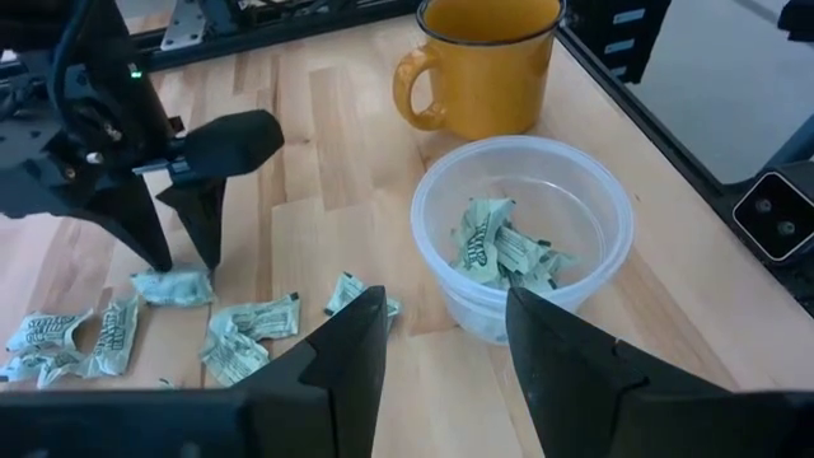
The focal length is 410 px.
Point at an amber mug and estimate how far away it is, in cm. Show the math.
Location: (485, 55)
Edges: (397, 69), (547, 69)
Span in pixels = 547 − 397 = 150 px
Actual span ≈ 11.7 cm
Distance from the camera = focal length × actual span / span in pixels = 410 × 11.7 / 150 = 32.0 cm
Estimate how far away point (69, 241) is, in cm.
34.2
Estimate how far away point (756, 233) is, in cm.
25.5
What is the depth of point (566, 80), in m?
0.397
